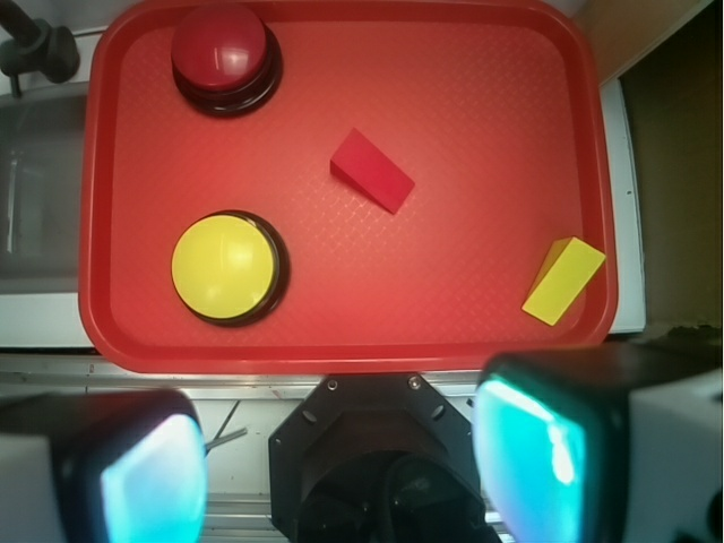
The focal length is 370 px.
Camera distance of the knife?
not in view
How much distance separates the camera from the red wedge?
about 0.27 meters
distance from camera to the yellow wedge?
about 0.27 meters
